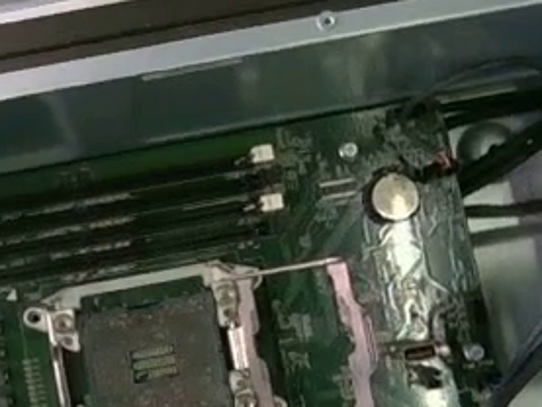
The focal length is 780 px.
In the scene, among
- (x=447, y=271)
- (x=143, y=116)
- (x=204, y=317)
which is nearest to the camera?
(x=143, y=116)

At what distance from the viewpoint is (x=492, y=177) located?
36.8 cm

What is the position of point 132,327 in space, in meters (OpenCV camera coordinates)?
(-0.058, 0.052, 0.322)

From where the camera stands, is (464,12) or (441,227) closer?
(464,12)

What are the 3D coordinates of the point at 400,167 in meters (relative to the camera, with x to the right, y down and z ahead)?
(0.053, -0.015, 0.347)

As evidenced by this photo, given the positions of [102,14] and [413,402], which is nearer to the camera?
[102,14]

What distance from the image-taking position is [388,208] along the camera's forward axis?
343 mm

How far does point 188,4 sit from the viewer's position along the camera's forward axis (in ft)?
0.623

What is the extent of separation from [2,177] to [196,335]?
107mm

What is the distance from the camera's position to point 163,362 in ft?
1.059

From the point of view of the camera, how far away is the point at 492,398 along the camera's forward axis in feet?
1.109

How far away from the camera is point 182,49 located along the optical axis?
189 mm

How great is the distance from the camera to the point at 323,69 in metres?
0.266

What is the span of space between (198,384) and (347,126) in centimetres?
12.8

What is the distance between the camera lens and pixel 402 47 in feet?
0.843

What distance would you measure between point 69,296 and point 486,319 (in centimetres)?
17.6

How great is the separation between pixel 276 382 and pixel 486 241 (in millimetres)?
115

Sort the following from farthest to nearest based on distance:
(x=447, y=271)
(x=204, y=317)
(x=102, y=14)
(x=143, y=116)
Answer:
1. (x=447, y=271)
2. (x=204, y=317)
3. (x=143, y=116)
4. (x=102, y=14)

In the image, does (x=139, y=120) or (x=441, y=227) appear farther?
(x=441, y=227)

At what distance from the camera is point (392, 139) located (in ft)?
1.155

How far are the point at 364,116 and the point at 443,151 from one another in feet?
0.118

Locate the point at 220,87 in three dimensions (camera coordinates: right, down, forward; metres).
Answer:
(-0.017, -0.039, 0.262)

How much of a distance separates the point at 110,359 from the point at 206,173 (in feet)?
0.291
